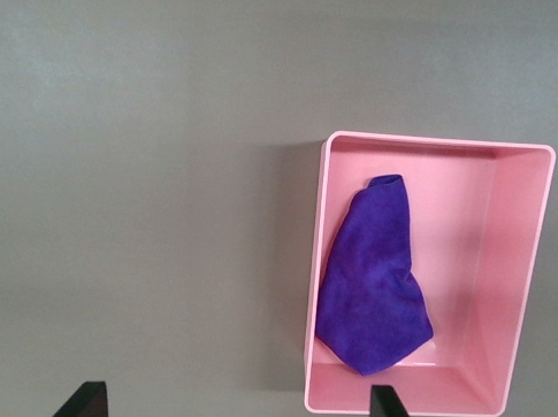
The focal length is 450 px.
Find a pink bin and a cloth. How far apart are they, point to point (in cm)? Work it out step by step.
Pink bin: at (518, 276), depth ≈ 50.6 cm
Cloth: at (372, 294), depth ≈ 56.5 cm
Offset in the image plane ≈ 15.7 cm
Depth offset = 56.5 - 50.6 = 5.9 cm
Straight-line distance = √(offset in the image plane² + depth offset²) = √(15.7² + 5.9²) = 16.8 cm
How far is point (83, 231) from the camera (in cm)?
56.1
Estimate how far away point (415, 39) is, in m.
0.53
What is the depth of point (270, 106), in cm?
53.6
